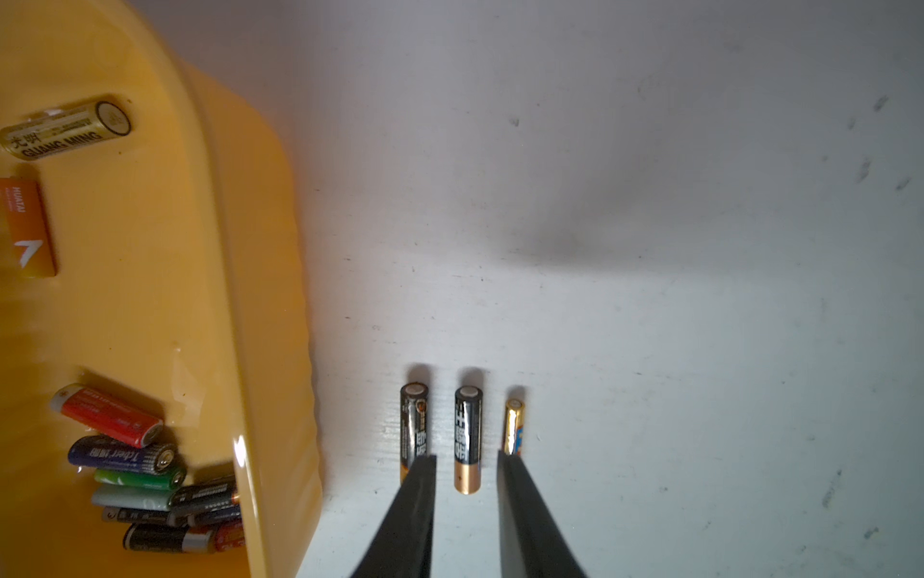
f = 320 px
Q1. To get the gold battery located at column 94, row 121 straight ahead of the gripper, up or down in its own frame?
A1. up

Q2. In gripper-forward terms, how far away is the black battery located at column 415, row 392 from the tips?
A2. 55 mm

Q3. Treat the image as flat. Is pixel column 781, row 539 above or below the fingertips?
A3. below

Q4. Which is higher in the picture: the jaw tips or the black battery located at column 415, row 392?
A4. the black battery located at column 415, row 392

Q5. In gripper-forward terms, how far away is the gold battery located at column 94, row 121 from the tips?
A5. 85 mm

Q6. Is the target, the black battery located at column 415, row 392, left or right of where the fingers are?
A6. left

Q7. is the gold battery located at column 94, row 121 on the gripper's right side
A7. no

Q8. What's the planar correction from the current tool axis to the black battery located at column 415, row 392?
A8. left: 22 mm / down: 23 mm

